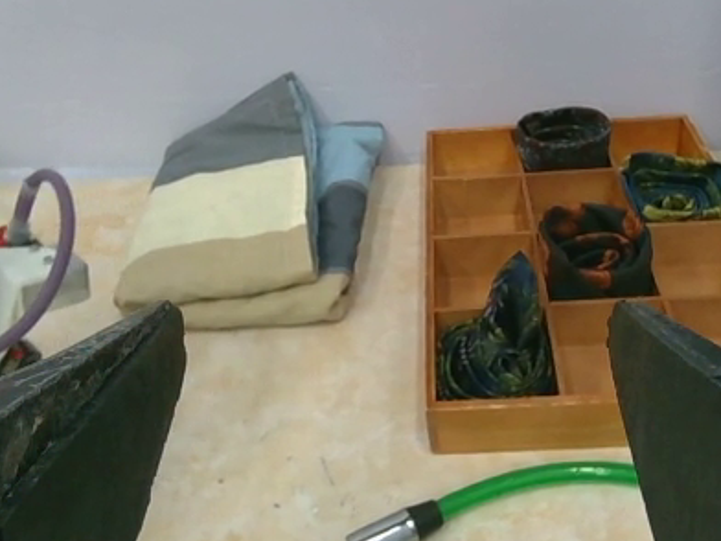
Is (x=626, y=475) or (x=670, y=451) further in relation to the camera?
(x=626, y=475)

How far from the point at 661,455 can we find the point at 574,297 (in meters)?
0.415

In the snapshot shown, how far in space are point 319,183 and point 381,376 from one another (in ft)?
0.711

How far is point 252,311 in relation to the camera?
1.958ft

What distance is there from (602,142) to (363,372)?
11.66 inches

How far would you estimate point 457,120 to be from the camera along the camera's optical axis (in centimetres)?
73.8

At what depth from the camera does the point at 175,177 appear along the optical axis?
72.1 centimetres

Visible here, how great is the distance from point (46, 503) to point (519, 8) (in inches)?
25.47

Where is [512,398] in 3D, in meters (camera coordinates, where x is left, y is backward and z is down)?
(-0.098, -0.463, 0.081)

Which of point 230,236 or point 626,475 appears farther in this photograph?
point 230,236

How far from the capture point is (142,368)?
0.429 feet

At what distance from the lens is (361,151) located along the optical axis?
0.705m

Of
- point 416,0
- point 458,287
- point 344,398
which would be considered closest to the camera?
point 344,398

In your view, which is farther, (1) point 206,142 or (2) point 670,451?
(1) point 206,142

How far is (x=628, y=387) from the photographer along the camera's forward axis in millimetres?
135

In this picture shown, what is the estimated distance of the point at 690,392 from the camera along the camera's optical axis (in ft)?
0.346

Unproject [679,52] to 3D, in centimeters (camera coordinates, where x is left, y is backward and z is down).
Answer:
(-30.7, -65.7, -20.9)

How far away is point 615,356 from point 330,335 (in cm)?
45.6

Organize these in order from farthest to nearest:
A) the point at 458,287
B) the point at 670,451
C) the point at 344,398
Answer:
the point at 458,287
the point at 344,398
the point at 670,451

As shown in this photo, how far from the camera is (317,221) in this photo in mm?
644

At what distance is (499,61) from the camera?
27.13 inches

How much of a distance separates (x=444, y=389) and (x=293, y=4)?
404 mm

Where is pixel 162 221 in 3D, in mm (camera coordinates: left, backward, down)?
(179, -673, -46)
